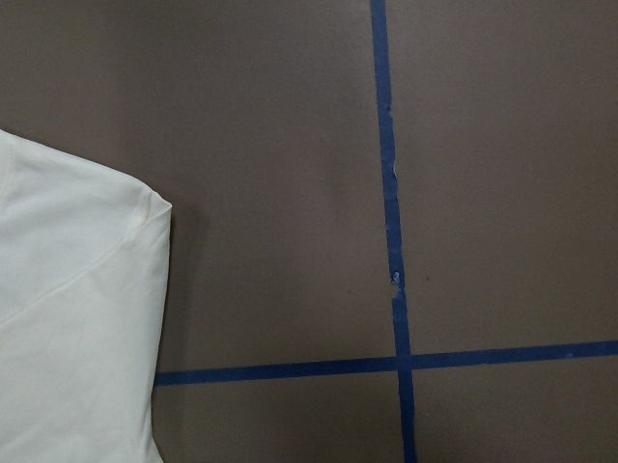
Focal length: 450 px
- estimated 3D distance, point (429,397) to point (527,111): 8.2in
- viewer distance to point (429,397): 12.2in
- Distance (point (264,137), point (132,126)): 3.8in
